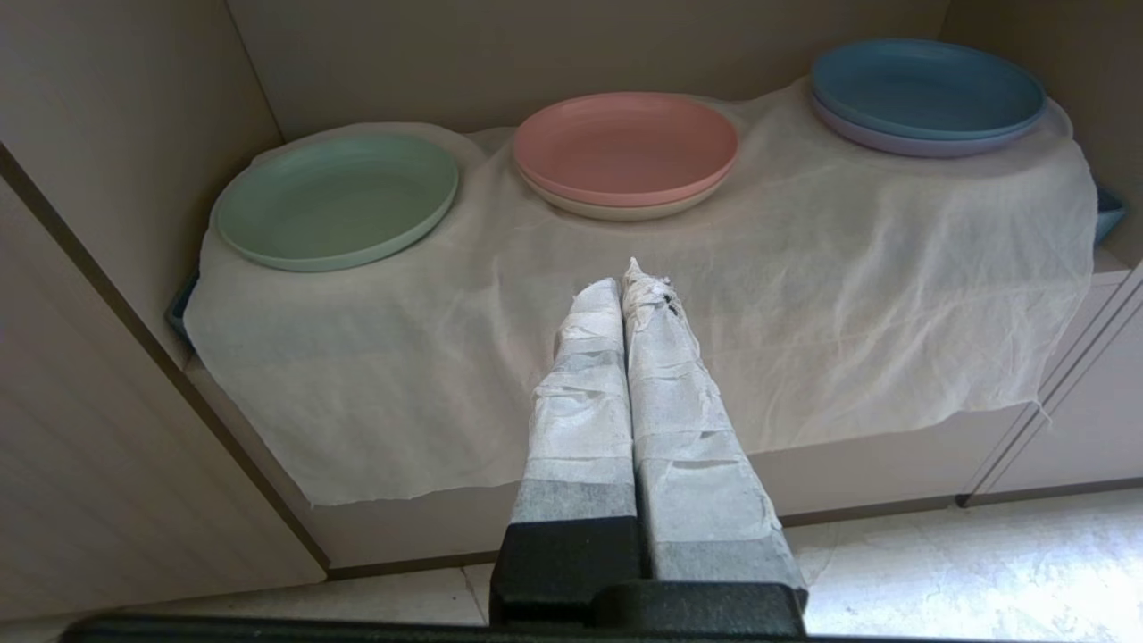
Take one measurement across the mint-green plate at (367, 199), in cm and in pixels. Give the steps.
Real size ~ 19.9 cm
Endpoints: (211, 215), (456, 190)
Size in the image = sqrt((456 - 211)**2 + (215 - 190)**2) = 246 px
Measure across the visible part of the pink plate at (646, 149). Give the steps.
Real size ~ 18.4 cm
Endpoints: (514, 149), (737, 149)
Size in the image = 737 - 514 = 223 px
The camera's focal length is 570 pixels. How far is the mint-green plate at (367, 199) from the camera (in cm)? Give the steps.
Distance = focal length * real size / size in the image = 570 * 19.9 / 246 = 46.1 cm
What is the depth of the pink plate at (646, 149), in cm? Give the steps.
Distance = focal length * real size / size in the image = 570 * 18.4 / 223 = 47.0 cm
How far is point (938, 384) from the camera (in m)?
0.511
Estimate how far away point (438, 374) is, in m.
0.462
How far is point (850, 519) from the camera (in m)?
0.735
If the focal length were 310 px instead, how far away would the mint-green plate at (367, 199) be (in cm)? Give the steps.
Distance = focal length * real size / size in the image = 310 * 19.9 / 246 = 25.1 cm
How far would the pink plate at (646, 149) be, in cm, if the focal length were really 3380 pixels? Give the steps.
Distance = focal length * real size / size in the image = 3380 * 18.4 / 223 = 278.9 cm
